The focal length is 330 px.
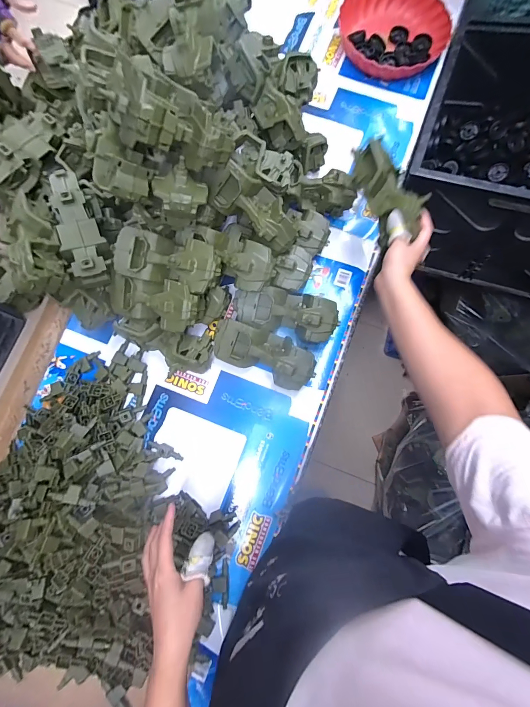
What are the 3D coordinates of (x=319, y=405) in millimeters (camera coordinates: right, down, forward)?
(100, 95, 591)

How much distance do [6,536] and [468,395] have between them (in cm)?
69.4

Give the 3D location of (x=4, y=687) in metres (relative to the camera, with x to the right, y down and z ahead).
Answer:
(-0.403, 0.516, 0.502)

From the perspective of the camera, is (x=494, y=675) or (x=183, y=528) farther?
(x=183, y=528)

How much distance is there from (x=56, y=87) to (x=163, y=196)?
1.506ft

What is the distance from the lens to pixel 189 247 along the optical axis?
1.626 ft

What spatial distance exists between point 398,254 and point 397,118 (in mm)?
470

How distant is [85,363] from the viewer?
0.599 metres

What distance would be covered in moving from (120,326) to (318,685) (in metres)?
0.521

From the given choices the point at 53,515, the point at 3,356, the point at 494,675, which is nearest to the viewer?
the point at 494,675

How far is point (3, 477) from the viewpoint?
1.798 ft

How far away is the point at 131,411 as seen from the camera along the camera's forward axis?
577 millimetres

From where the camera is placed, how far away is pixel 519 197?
57.6 cm

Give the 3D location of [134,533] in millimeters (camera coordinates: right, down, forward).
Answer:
(-192, 266, 480)

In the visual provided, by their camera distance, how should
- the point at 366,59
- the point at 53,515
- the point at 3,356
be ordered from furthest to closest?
the point at 366,59 > the point at 3,356 > the point at 53,515

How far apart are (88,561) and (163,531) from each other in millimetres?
192

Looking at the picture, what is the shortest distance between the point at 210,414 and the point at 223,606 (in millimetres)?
306

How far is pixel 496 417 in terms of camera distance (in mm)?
329

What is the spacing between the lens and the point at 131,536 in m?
0.480

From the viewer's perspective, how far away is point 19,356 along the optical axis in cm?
60.7

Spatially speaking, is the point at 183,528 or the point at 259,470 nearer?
the point at 183,528

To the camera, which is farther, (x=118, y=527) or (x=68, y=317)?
(x=68, y=317)

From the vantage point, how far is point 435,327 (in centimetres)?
41.4
